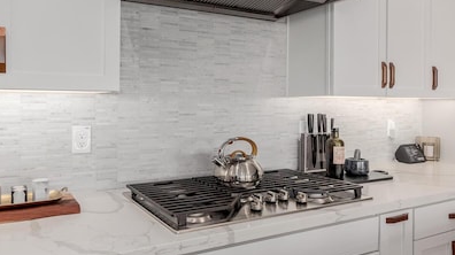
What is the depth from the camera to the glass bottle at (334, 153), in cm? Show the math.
Edges: (335, 127), (335, 178)
Real span across the line of sight ≈ 28.0 cm
Span in pixels = 178 - 127 = 51 px
Focal length ≈ 370 px
Distance from the camera = focal length * real span / span in pixels = 370 * 28.0 / 51 = 203.1 cm
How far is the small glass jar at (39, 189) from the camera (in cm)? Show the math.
Edges: (40, 178), (40, 201)
Real span across the line of sight ≈ 8.6 cm
Span in pixels = 201 - 178 = 23 px
Distance from the camera = focal length * real span / span in pixels = 370 * 8.6 / 23 = 138.3 cm
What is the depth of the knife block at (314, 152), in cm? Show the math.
Edges: (313, 134), (313, 172)
Real span across the line of sight ≈ 22.1 cm
Span in pixels = 172 - 134 = 38 px
Distance from the camera = focal length * real span / span in pixels = 370 * 22.1 / 38 = 215.2 cm
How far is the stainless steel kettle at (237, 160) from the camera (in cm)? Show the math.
Edges: (238, 136), (238, 187)
Real span across the line of sight ≈ 22.4 cm
Span in pixels = 187 - 136 = 51 px
Distance from the camera = focal length * real span / span in pixels = 370 * 22.4 / 51 = 162.5 cm
